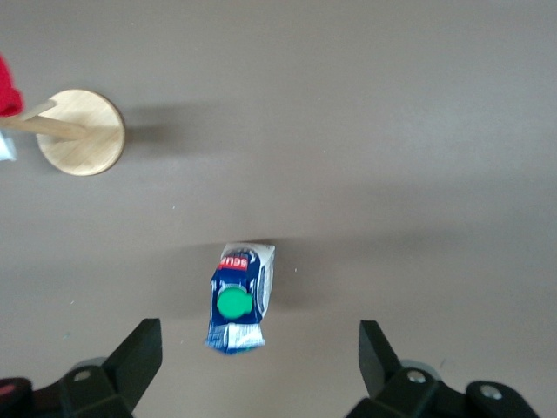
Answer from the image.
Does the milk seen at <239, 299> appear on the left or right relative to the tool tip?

Left.

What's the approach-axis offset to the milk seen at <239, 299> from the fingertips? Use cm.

18.1 cm.

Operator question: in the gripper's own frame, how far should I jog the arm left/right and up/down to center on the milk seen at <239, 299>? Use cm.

3.3 cm left and 4.3 cm down.

